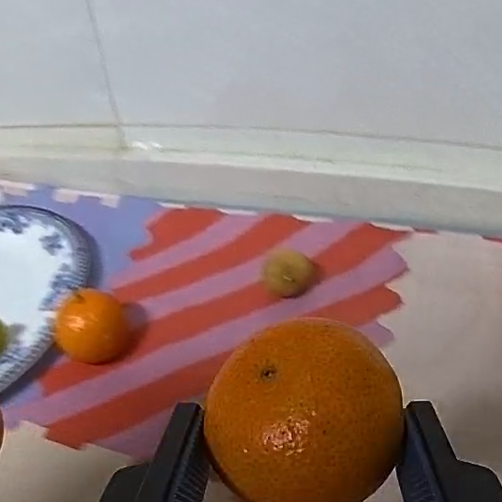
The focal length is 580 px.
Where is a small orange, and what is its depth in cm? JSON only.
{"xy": [94, 330], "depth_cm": 28.4}
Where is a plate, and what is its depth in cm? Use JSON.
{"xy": [10, 262], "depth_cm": 37.3}
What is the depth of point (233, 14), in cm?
31.8
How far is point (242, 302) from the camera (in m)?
0.329
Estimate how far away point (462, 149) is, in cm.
33.2
